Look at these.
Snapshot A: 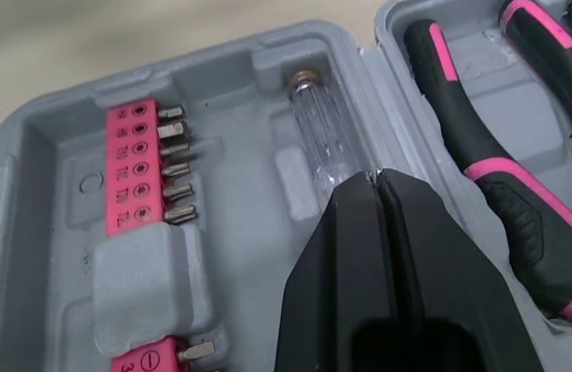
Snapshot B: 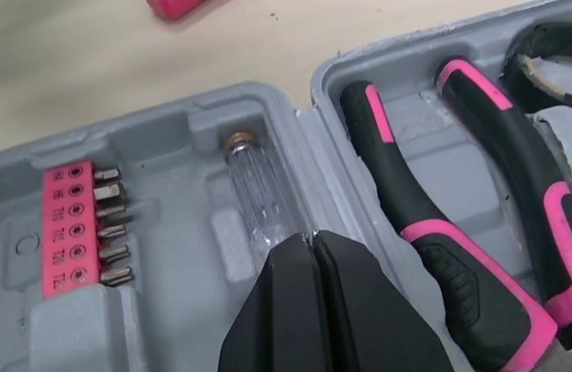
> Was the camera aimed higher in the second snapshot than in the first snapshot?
Yes.
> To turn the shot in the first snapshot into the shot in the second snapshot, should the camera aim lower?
No.
